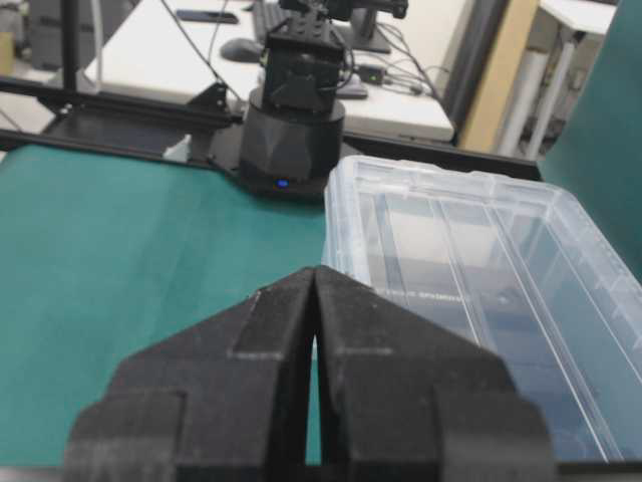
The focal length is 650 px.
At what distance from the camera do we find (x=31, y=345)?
0.535 metres

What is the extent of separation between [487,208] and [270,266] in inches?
9.73

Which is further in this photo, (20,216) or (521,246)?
(20,216)

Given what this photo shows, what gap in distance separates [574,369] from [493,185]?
150 millimetres

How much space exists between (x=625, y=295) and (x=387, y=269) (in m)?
0.166

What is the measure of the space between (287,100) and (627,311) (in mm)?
466

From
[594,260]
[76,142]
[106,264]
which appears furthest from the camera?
[76,142]

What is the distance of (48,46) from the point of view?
3.100 meters

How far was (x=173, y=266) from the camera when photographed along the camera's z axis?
2.148 ft

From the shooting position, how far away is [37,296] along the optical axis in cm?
59.0

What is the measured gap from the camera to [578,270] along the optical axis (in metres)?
0.479

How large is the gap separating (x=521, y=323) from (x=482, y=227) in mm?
88

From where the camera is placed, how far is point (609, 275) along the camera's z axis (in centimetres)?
44.3

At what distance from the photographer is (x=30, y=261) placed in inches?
25.05

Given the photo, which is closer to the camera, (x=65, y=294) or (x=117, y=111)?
(x=65, y=294)

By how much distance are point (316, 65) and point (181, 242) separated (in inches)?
9.74

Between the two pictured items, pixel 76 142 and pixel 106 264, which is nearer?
pixel 106 264

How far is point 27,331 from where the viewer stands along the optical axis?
0.549m

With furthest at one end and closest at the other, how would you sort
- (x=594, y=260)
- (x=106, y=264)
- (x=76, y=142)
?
(x=76, y=142), (x=106, y=264), (x=594, y=260)

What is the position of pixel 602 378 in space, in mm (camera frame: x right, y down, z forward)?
(187, 84, 426)

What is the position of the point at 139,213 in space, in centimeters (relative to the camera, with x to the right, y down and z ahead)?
(-20.0, -4.2, 73.7)

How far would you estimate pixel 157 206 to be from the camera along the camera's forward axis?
29.73 inches

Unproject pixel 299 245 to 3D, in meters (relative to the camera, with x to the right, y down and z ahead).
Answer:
(-0.019, -0.005, 0.717)
